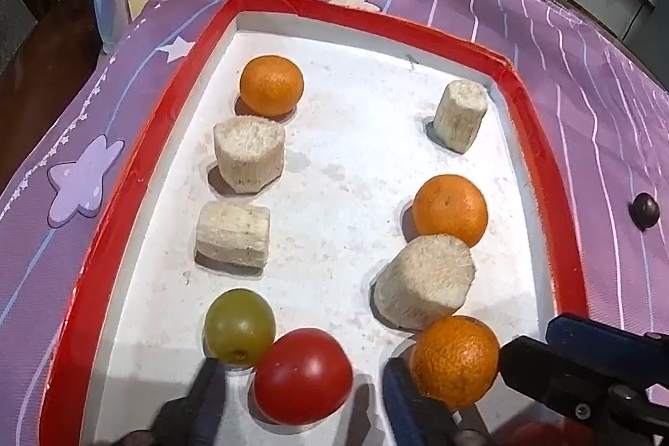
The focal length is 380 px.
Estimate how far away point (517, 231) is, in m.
0.18
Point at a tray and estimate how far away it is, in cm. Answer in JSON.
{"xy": [528, 117], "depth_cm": 19.5}
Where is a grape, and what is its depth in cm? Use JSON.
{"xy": [238, 325], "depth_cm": 12.2}
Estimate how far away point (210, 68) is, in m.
0.20
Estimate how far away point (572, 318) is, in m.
0.12
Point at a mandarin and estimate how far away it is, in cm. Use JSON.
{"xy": [452, 359], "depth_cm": 11.5}
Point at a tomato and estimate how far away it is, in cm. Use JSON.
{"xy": [302, 376], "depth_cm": 11.2}
